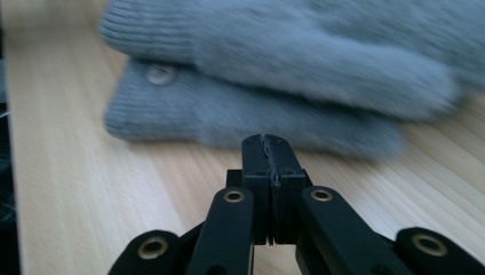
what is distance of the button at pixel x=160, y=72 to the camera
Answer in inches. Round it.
It's 6 inches away.
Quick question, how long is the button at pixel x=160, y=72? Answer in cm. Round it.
2 centimetres, roughly.
